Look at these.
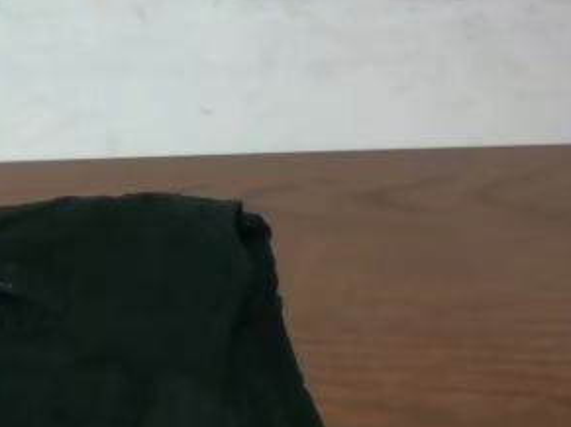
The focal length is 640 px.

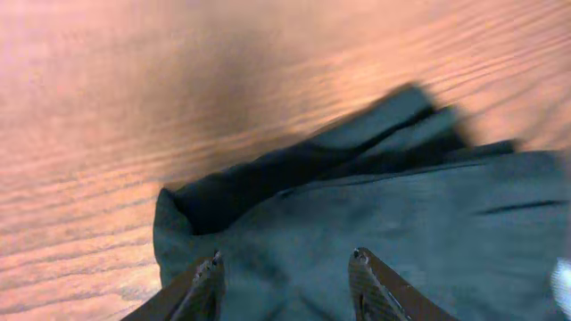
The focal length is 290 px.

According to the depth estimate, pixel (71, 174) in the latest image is 19 cm from the camera.
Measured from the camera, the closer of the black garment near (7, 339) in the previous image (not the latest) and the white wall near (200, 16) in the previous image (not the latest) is the black garment.
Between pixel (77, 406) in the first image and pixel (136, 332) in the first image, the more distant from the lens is pixel (136, 332) in the first image.
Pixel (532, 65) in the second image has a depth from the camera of 25 cm.
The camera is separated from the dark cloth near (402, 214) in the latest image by 18 cm.
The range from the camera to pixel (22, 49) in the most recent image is 19 cm.
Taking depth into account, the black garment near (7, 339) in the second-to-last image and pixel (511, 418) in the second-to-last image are 25 cm apart.
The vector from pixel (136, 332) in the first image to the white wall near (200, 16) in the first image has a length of 34 cm.
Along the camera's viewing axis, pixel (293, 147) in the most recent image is 21 cm out.
